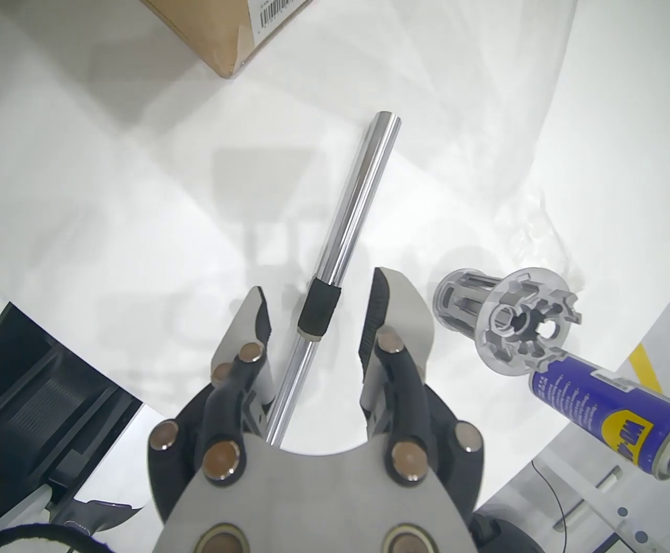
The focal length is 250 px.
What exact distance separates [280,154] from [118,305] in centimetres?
13.8

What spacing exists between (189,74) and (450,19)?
16.3 centimetres

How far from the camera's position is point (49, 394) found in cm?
45.5

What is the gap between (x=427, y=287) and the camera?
175 millimetres

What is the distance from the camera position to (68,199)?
14.3 cm

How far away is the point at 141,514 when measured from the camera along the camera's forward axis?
51.4 centimetres

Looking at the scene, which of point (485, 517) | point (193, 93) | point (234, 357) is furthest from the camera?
point (485, 517)

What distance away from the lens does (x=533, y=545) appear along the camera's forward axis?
3.179ft

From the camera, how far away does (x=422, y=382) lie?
0.07m

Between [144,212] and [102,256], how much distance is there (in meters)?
0.04

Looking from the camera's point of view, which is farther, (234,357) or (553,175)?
(553,175)

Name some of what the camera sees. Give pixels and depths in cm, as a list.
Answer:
- rod (355, 210): 15.2 cm
- spray can (597, 413): 14.8 cm

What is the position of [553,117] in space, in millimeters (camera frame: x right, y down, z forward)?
(157, -111, 159)

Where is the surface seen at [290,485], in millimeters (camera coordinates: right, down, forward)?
(-8, 44, 53)

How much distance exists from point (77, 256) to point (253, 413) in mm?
161

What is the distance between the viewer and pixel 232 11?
99 millimetres

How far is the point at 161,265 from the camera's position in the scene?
156mm

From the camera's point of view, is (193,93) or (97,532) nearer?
(193,93)
